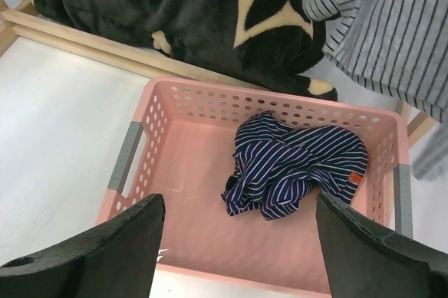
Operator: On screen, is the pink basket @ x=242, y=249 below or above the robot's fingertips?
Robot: The pink basket @ x=242, y=249 appears below the robot's fingertips in the camera image.
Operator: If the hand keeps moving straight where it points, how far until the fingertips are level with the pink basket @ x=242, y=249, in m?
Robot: Approx. 0.082 meters.
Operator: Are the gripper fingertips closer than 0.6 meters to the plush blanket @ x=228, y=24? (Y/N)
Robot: Y
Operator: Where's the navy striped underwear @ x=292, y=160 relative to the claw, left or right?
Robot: That's right.
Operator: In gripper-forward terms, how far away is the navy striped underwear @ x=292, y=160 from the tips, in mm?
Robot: 145 millimeters along the approach axis.
